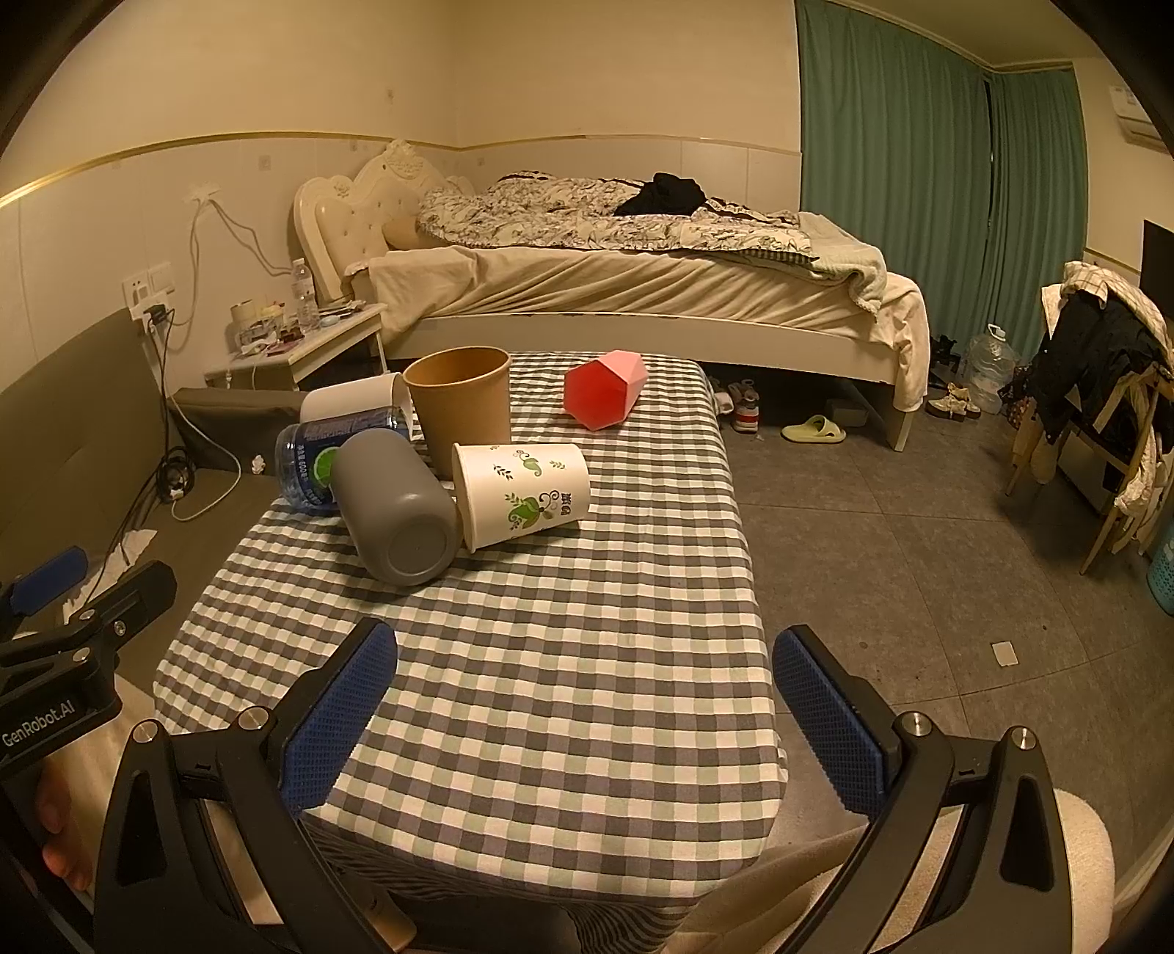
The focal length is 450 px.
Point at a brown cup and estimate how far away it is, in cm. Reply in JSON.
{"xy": [458, 389], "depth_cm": 31.2}
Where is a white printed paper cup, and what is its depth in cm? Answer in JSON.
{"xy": [511, 488], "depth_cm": 26.7}
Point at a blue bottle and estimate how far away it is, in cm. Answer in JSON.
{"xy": [307, 448], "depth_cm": 29.8}
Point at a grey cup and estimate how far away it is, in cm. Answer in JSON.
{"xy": [397, 511], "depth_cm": 23.8}
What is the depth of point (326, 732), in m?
0.068
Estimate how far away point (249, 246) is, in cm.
95.0
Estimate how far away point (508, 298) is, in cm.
126.8
